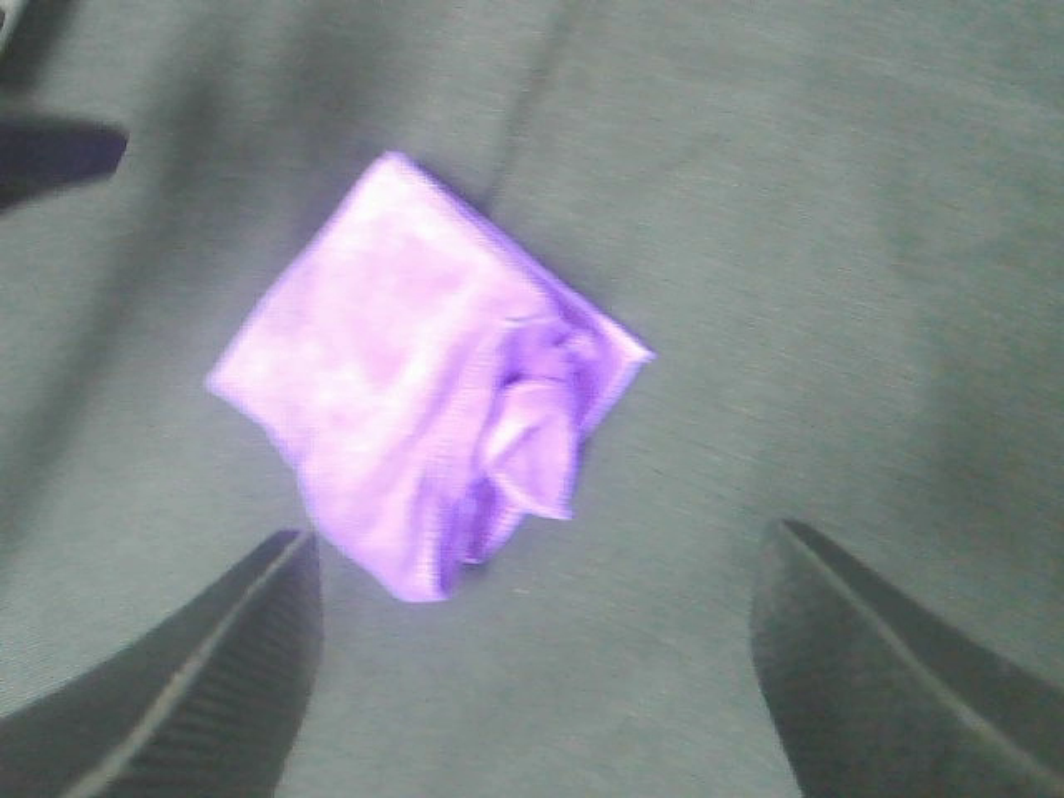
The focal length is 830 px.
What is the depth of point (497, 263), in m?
0.360
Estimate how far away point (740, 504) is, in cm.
34.6
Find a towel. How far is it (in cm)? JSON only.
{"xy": [431, 384], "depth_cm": 36.3}
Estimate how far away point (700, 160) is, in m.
0.370
